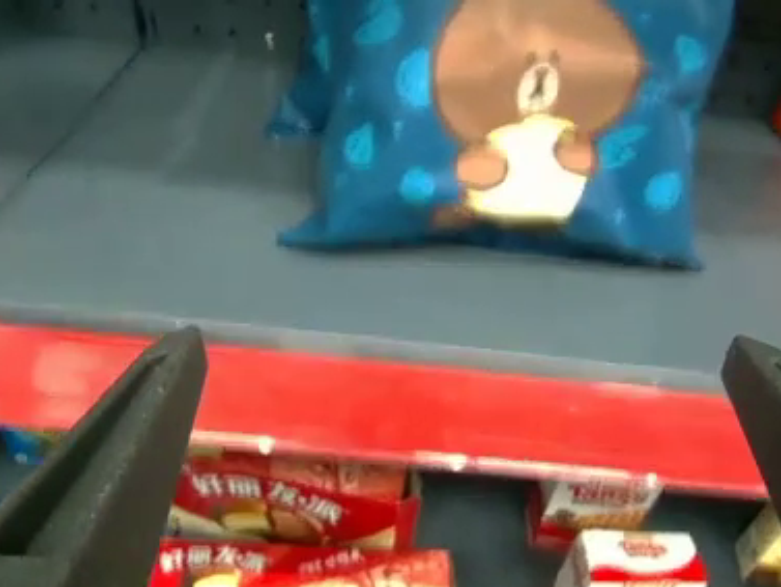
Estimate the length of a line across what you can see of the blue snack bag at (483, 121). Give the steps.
Actual size ≈ 16.2 cm
Opposite edges: (333, 113), (693, 133)
Apparent size = √((693 − 333)² + (133 − 113)²) = 361 px
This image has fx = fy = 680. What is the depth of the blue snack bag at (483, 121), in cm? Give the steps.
Depth = focal length × actual size ÷ apparent size = 680 × 16.2 ÷ 361 = 30.5 cm
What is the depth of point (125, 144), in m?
0.372
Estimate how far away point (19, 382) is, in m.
0.268
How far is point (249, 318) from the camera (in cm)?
27.6
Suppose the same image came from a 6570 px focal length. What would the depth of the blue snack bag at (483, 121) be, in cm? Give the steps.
Depth = focal length × actual size ÷ apparent size = 6570 × 16.2 ÷ 361 = 294.8 cm
